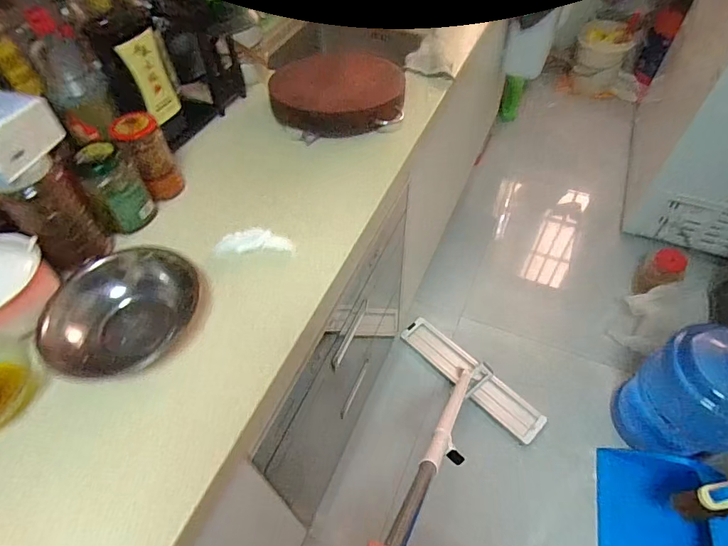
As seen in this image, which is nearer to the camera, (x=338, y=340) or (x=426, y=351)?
(x=338, y=340)

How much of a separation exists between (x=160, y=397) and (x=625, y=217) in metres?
1.668

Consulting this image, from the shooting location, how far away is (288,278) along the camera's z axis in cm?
60.6

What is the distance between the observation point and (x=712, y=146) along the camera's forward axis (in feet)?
4.274

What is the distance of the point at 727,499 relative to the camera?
89.8 centimetres

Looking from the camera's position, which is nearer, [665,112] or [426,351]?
[426,351]

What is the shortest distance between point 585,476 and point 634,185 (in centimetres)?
105.9

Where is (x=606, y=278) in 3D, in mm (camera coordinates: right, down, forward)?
(905, 20, 1665)

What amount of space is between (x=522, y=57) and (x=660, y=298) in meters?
0.859

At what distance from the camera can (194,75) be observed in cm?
78.7

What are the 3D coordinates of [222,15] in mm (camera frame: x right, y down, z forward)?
(-249, -450, 777)

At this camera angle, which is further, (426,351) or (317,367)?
(426,351)

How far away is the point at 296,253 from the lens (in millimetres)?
630

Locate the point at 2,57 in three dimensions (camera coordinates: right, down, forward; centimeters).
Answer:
(-46.1, -27.5, 56.3)

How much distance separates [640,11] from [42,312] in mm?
2327

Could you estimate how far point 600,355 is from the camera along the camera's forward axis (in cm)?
137.8

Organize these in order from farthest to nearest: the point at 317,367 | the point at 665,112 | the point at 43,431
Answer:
the point at 665,112, the point at 317,367, the point at 43,431

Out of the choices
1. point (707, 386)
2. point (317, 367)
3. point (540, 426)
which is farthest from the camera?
point (540, 426)

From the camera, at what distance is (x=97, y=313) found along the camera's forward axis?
55.3 centimetres

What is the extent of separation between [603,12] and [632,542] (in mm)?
2029

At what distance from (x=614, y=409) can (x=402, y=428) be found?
605 millimetres

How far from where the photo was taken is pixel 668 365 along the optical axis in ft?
3.487

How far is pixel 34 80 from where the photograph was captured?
60.7 centimetres
